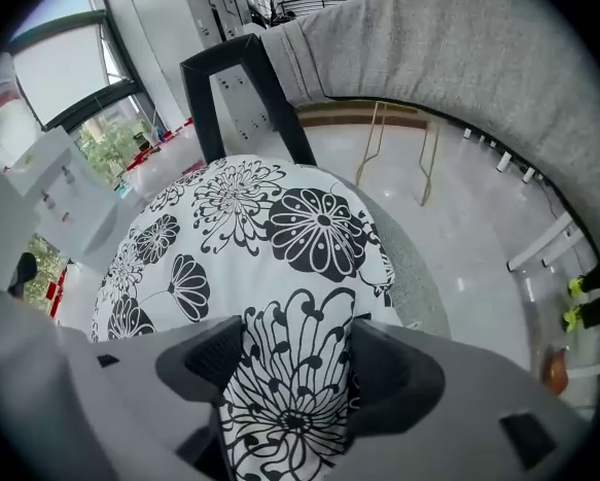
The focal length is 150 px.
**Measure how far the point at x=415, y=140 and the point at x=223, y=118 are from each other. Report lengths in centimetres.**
about 165.8 cm

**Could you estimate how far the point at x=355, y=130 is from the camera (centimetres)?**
about 133.0 cm

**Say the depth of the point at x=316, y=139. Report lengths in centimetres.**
about 129.4 cm

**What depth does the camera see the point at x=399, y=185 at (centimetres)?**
about 81.5 cm

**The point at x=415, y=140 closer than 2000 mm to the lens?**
yes

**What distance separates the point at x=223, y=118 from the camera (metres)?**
about 0.957 m

